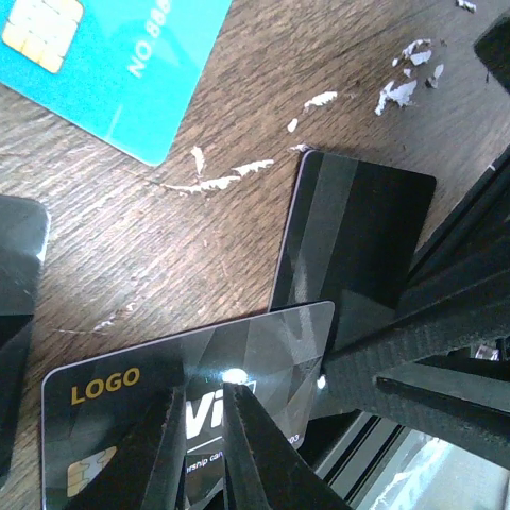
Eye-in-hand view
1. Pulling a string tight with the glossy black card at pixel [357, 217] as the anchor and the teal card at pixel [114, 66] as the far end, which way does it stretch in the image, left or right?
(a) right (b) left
b
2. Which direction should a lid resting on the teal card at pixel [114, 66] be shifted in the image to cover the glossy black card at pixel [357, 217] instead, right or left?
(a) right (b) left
a
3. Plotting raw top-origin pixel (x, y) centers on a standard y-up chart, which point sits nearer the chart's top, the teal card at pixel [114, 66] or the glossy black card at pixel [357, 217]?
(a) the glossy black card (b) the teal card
a
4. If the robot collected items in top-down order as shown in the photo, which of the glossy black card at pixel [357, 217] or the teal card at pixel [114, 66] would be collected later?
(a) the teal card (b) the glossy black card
b
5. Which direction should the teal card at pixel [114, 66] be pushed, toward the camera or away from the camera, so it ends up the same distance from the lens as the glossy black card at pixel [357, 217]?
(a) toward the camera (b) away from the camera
b
